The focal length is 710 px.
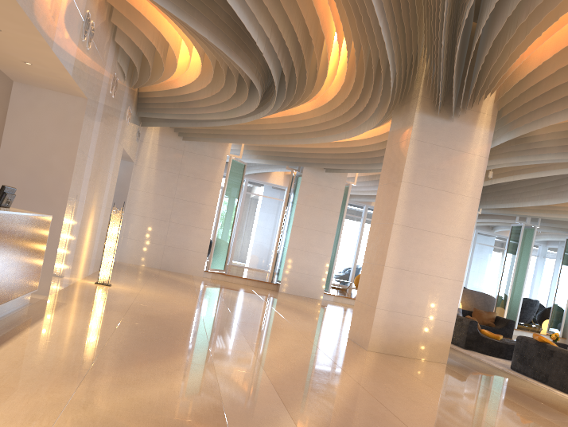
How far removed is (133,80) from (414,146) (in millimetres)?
6405

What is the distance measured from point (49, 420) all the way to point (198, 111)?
1146cm

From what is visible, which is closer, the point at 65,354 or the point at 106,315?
the point at 65,354

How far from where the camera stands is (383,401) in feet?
20.9

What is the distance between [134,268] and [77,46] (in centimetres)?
1026

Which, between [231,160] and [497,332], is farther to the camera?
[231,160]

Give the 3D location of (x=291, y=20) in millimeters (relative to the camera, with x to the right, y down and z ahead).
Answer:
(99, -2187, 8262)

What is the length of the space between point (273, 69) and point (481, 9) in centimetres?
339

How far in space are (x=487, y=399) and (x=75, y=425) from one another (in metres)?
5.02

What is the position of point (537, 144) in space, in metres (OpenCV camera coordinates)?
(4.18, -1.15, 11.43)

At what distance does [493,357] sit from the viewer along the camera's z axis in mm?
12447

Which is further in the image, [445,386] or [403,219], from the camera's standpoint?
[403,219]

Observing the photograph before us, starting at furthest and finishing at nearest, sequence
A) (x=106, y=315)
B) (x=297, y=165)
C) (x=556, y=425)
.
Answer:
(x=297, y=165), (x=106, y=315), (x=556, y=425)

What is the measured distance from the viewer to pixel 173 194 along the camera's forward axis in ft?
63.8

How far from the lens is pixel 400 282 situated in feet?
33.1

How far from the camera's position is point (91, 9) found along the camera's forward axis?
861cm

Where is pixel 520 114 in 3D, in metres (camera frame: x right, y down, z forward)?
(3.30, -1.39, 9.70)

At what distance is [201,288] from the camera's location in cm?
1548

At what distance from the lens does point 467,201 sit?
10264 millimetres

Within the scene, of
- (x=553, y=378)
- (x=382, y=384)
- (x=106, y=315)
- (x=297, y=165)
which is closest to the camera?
(x=382, y=384)

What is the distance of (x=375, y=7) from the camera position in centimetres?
650

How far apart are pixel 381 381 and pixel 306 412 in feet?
7.65

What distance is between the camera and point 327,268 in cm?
1970
